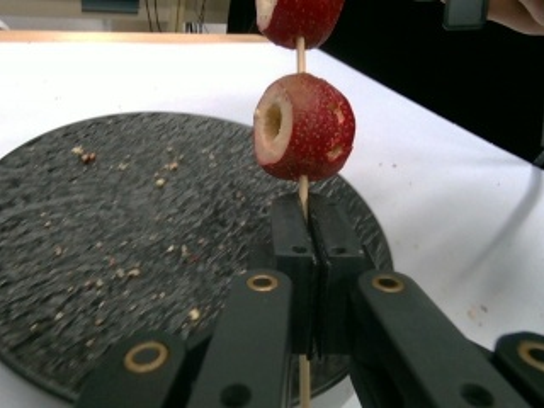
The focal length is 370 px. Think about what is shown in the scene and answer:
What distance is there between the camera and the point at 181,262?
17.9 centimetres

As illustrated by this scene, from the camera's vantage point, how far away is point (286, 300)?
0.221ft

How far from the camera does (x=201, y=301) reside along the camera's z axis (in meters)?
0.164

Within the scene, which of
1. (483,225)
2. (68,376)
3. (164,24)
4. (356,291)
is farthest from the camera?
(164,24)

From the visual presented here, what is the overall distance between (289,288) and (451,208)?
0.899 feet

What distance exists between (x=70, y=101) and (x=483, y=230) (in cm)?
34.0

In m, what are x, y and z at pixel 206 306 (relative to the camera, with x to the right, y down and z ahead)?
(-0.029, 0.045, 0.163)

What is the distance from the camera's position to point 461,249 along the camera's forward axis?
0.264 m

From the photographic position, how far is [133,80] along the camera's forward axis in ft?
1.115

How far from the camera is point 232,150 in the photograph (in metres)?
0.260

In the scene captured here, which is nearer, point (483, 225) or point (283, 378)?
point (283, 378)

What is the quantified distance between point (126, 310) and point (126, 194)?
0.077 meters

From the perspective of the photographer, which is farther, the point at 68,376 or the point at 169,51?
the point at 169,51

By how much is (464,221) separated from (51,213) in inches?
11.20

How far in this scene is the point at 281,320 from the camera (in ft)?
0.202

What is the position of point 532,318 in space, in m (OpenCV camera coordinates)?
(0.158, 0.070, 0.225)

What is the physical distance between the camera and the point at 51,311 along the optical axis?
136 millimetres

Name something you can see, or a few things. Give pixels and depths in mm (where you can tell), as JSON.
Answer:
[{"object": "lowest fruit", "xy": [303, 126], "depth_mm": 92}, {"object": "thin wooden skewer", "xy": [301, 194]}]
